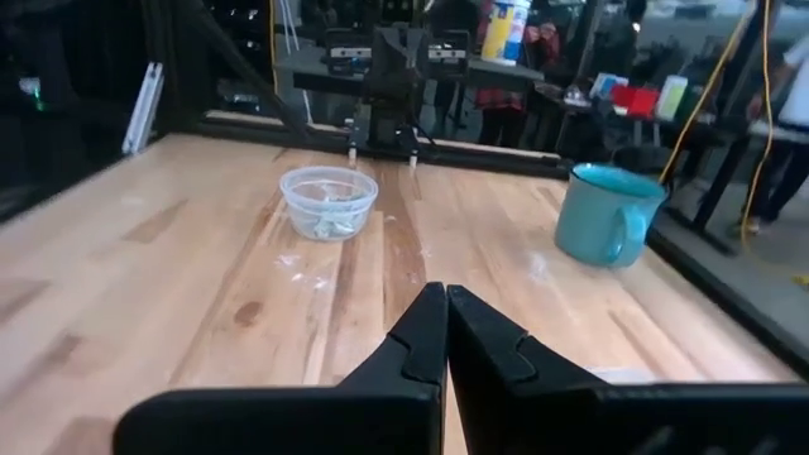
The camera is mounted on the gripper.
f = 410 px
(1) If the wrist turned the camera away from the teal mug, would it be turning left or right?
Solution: left
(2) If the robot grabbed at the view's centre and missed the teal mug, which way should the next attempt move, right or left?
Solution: right
